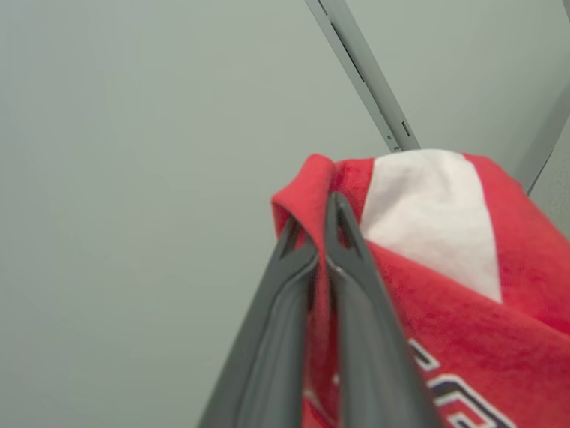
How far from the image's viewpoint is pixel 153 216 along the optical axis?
0.49 metres

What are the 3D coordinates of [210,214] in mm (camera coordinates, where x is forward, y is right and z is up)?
(537, -107, 1)

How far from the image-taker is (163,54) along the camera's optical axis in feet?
1.60

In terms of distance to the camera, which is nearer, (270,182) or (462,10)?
(270,182)

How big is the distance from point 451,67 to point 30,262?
880 mm

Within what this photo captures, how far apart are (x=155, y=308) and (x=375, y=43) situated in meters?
0.62

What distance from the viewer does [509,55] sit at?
3.070 feet

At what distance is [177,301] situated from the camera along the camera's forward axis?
51.7cm

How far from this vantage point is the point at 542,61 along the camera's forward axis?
3.378 ft

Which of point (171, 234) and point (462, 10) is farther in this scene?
point (462, 10)

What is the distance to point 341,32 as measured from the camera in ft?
2.16

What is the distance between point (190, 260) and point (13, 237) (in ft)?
0.67

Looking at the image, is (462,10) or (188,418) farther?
(462,10)

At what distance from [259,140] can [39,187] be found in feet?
0.97

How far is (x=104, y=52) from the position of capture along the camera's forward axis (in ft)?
1.47

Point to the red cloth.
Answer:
(503, 376)

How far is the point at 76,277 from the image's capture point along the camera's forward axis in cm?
45.2

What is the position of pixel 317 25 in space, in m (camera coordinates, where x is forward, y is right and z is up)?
(0.626, 0.060, 0.341)
